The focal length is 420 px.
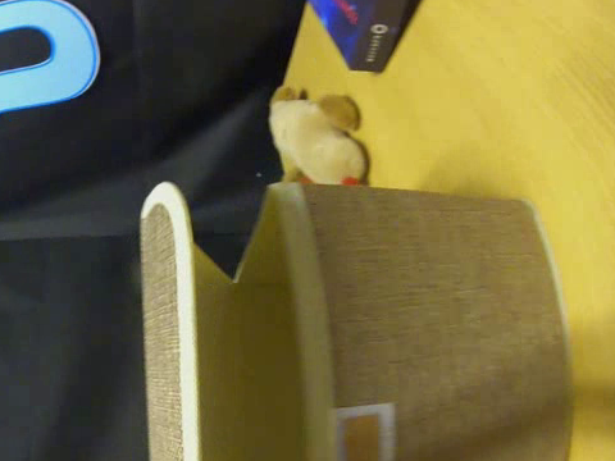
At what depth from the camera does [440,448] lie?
0.511 feet

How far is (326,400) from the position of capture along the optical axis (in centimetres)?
15.3

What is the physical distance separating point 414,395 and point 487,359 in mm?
48

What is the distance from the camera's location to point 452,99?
0.334m

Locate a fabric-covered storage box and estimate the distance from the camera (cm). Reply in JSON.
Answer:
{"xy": [442, 365], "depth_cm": 17.5}

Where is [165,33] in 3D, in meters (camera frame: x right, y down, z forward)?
(-0.201, -0.404, 0.627)

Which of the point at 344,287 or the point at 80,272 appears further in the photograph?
the point at 80,272

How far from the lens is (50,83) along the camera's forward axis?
653 millimetres

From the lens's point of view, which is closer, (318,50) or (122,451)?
(318,50)

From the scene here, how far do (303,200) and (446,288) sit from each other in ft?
0.270

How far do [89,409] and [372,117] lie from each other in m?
0.964

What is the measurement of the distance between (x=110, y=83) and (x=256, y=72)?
272mm

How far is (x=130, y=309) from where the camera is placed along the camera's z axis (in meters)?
0.992

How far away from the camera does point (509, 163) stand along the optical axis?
282 millimetres

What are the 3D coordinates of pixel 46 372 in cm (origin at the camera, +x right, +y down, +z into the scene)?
(-66.3, 40.0, 86.7)

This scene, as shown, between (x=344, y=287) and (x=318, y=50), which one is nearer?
(x=344, y=287)

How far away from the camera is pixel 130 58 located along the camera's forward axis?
0.657 m

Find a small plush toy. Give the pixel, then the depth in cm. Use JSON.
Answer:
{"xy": [315, 142], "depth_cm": 51.1}

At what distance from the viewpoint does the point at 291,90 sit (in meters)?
0.664
